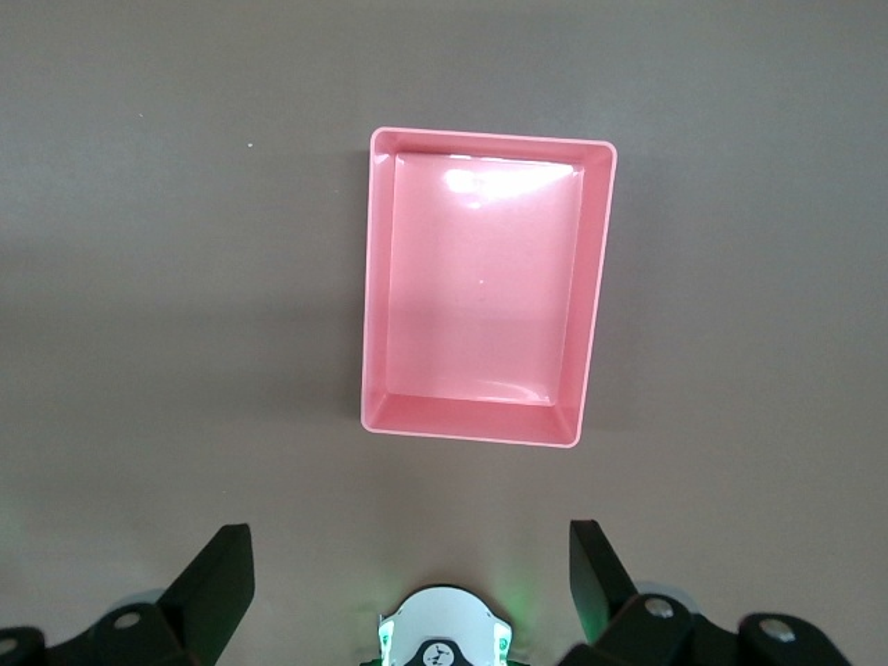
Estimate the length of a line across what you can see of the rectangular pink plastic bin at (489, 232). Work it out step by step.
Real size ≈ 25.2 cm
Opposite edges: (366, 279), (597, 295)
Size in pixels = √((597 − 366)² + (295 − 279)²) = 232 px
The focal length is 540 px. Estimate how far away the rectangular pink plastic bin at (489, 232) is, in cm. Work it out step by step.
Depth = focal length × real size ÷ size in pixels = 540 × 25.2 ÷ 232 = 58.7 cm
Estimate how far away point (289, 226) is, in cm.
64.8
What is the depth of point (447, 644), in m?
0.672
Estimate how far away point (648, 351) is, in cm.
66.1
